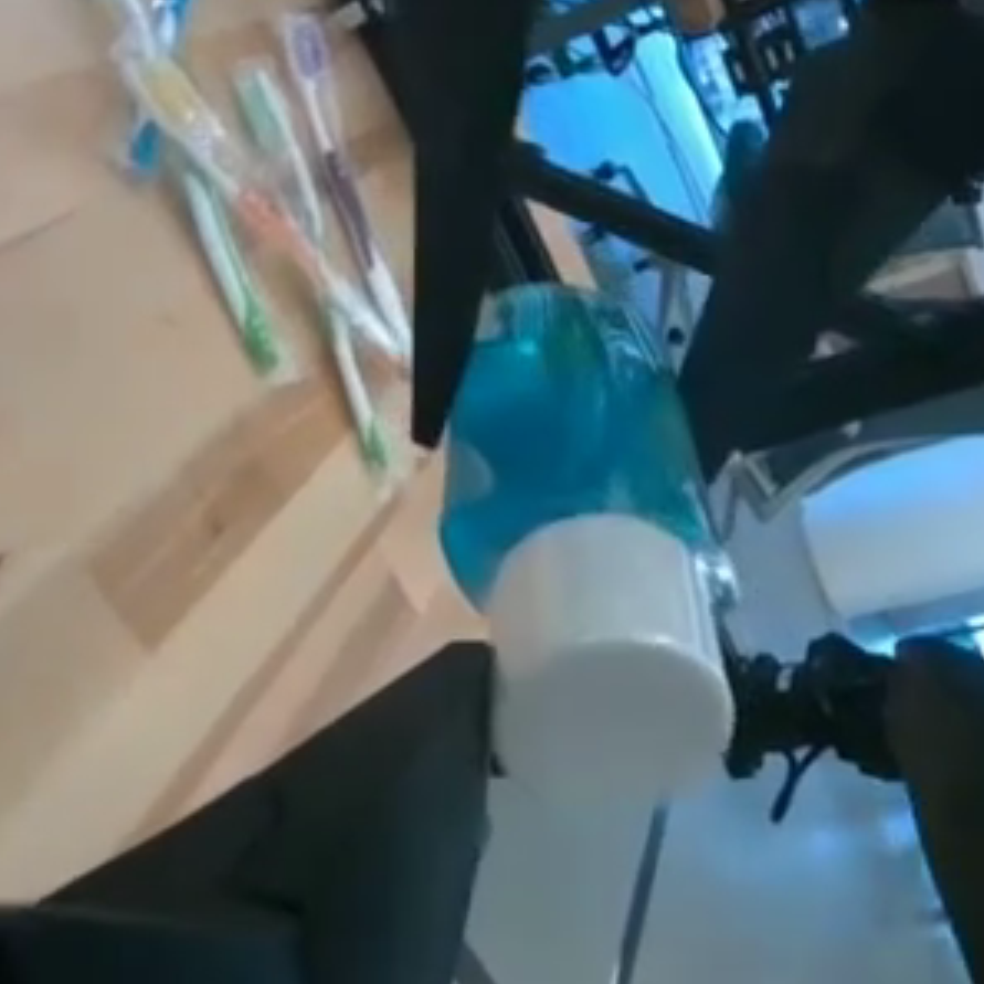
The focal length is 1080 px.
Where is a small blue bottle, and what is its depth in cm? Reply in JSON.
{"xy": [584, 554], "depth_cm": 10.5}
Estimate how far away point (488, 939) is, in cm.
195.6
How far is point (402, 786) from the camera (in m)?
0.073
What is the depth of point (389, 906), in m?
0.070
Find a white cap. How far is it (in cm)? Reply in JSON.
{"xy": [614, 720], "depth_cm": 9.9}
